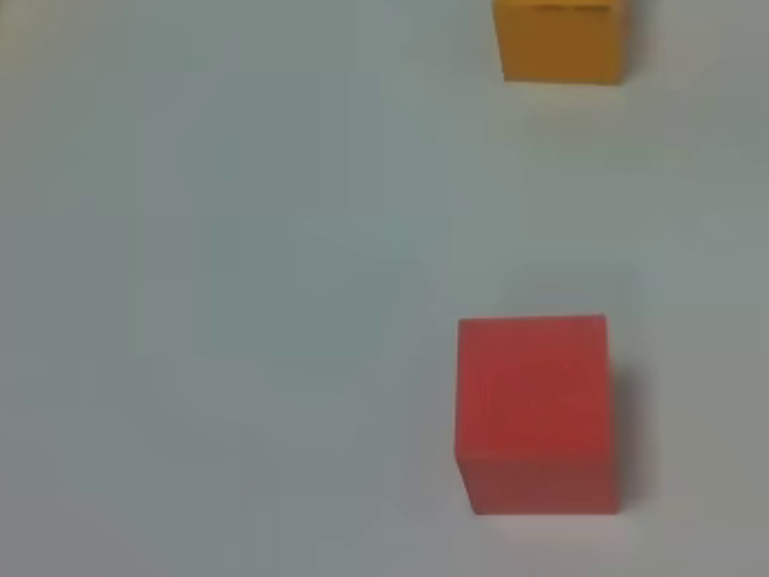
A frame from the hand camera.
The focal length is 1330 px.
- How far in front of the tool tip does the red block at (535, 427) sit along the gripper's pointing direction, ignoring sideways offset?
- Around 19.7 cm
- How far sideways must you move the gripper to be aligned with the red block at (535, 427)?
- Right 3.8 cm
